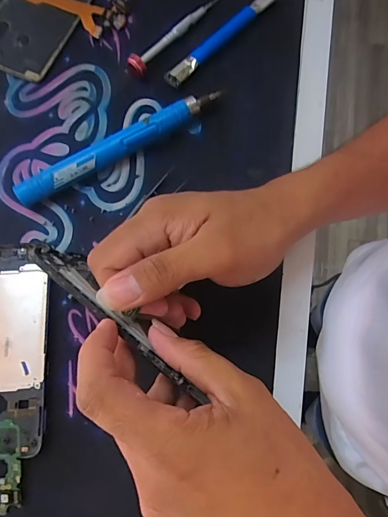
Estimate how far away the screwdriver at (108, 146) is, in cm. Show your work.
Opposite edges: (16, 199), (221, 95)
Actual span across the line of sight ≈ 18.9 cm
Span in the image = sqrt((221 - 16)^2 + (199 - 95)^2) = 230 px
Focal length ≈ 380 px
Distance = focal length * actual span / span in the image = 380 * 18.9 / 230 = 31.2 cm
